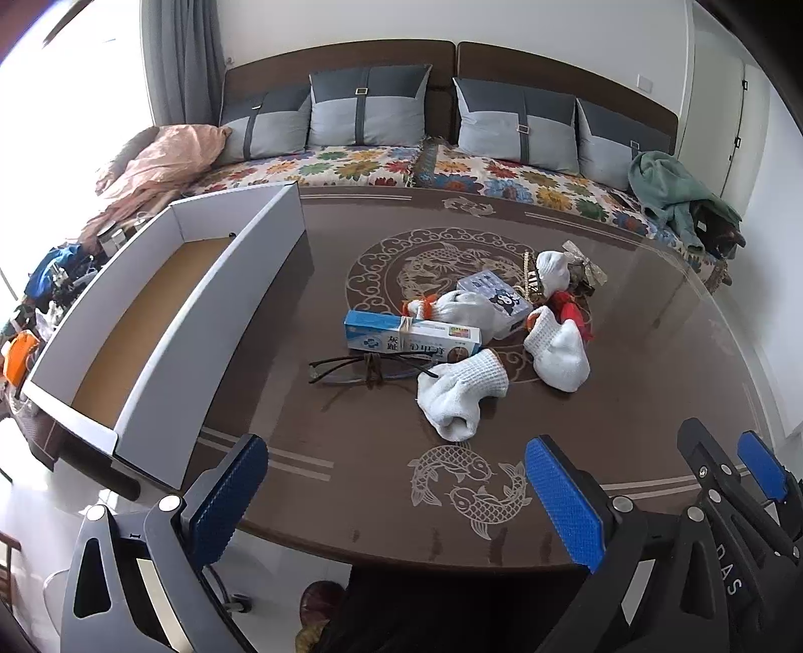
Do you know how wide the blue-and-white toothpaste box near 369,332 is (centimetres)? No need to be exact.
Roughly 3 centimetres.

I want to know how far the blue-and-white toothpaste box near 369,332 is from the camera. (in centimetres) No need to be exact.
Roughly 32 centimetres.

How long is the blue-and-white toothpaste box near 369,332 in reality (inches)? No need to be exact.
Roughly 6 inches.

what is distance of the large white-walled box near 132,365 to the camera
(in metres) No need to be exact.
Roughly 0.33 metres.

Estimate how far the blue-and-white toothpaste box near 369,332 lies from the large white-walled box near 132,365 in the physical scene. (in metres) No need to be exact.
Roughly 0.36 metres.

